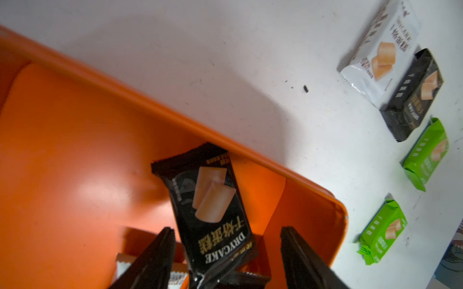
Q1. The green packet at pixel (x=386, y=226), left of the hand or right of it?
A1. Right

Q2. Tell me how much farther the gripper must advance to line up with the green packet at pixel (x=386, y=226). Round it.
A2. 0.07 m

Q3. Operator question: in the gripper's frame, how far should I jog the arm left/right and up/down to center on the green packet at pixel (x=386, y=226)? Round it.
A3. Right: 0.20 m, down: 0.09 m

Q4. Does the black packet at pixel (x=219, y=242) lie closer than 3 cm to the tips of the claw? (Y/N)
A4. Y

